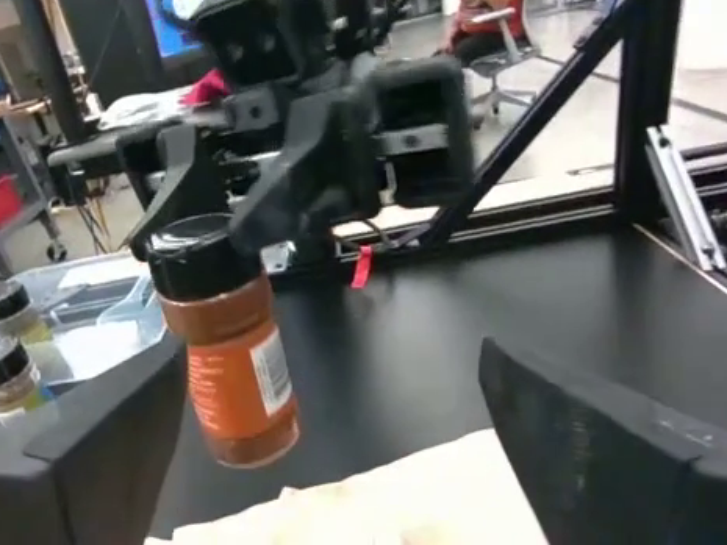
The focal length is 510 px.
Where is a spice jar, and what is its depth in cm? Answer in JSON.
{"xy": [211, 280], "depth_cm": 19.2}
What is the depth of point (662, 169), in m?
0.499
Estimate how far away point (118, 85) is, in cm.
110.6
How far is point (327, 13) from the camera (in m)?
0.246
